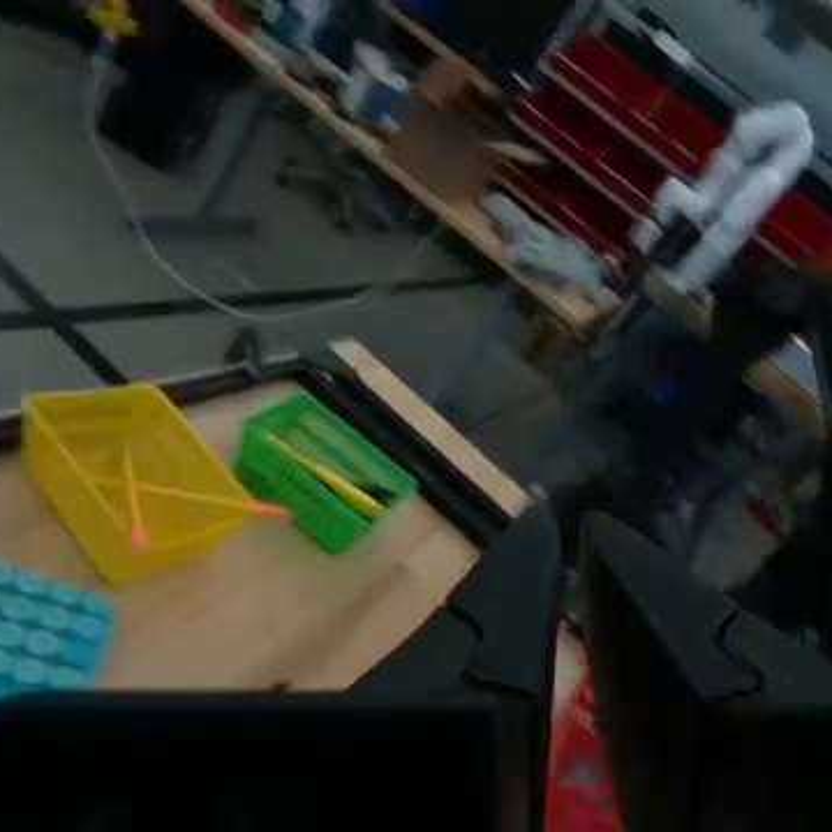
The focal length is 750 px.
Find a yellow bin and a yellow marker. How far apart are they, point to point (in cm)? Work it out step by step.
Yellow bin: at (109, 431), depth ≈ 59.5 cm
Yellow marker: at (345, 488), depth ≈ 69.1 cm
Offset across the image ≈ 17.7 cm
Depth offset = 69.1 - 59.5 = 9.6 cm
Distance = √(offset across the image² + depth offset²) = √(17.7² + 9.6²) = 20.1 cm
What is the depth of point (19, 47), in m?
3.293
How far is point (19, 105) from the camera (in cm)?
287.6
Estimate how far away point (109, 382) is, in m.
1.990
